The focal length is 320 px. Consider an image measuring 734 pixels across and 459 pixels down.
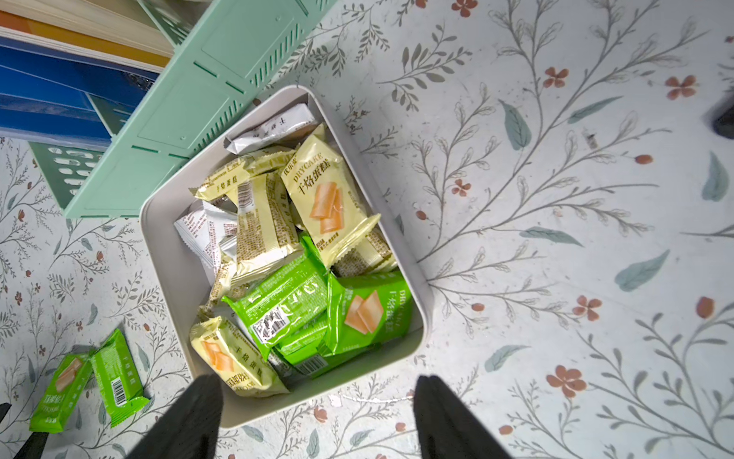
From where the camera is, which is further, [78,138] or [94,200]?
[94,200]

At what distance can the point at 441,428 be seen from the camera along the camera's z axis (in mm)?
85

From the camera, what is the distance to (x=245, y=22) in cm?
21.1

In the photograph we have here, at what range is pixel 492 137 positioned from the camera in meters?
0.238

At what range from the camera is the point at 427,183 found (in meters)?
0.249

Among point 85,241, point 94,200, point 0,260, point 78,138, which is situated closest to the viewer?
point 78,138

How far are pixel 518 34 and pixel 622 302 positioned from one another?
177 millimetres

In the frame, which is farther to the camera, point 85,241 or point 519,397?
point 85,241

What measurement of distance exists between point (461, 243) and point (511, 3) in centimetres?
16.3

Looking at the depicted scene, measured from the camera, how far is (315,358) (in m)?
0.247

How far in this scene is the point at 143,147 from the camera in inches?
9.04

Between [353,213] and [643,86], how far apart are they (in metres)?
0.194

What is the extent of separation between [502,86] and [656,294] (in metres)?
0.153

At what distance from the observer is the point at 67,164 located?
0.847 ft

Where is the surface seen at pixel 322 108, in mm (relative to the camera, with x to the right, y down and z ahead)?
(-31, -77, 207)

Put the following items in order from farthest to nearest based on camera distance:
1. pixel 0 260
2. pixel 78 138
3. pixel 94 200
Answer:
pixel 0 260 → pixel 94 200 → pixel 78 138

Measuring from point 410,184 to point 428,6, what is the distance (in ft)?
0.421

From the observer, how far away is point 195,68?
0.209m

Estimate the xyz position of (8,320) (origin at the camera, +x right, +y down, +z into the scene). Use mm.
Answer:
(-509, 122, 382)

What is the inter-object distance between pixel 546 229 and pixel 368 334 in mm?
137

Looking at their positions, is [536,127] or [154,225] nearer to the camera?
[536,127]

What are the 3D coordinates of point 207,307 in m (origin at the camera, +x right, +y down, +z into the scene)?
(-0.139, 0.062, 0.258)

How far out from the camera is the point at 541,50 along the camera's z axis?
229 mm
